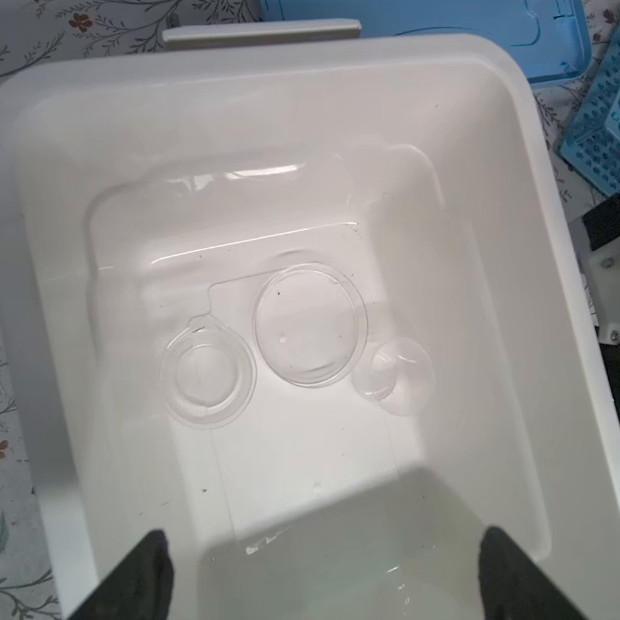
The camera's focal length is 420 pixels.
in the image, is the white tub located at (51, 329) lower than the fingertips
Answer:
No.
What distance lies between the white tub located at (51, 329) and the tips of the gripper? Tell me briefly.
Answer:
I'd put it at 11.6 centimeters.
